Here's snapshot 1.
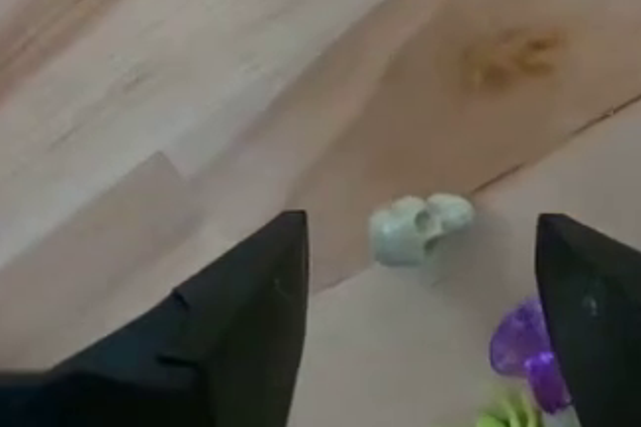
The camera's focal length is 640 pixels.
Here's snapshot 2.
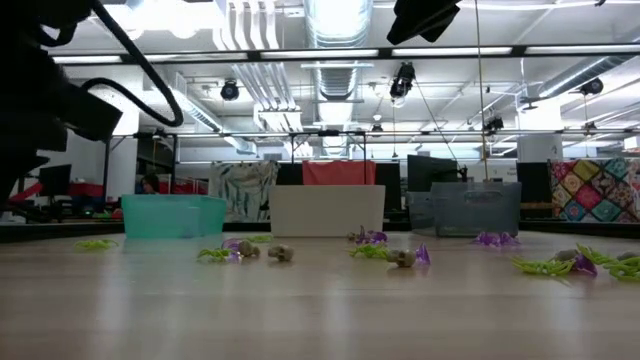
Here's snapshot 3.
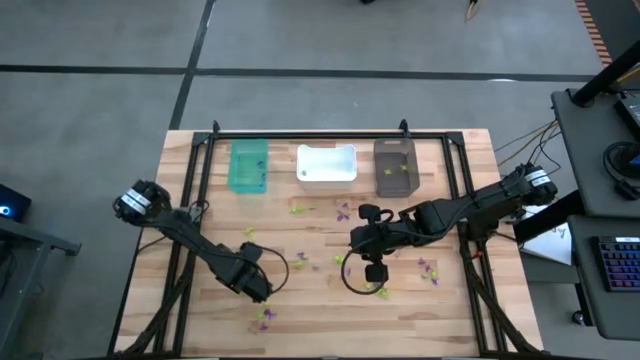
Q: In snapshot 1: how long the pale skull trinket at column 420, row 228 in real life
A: 2.0 cm
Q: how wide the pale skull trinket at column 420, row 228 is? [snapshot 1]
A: 1.2 cm
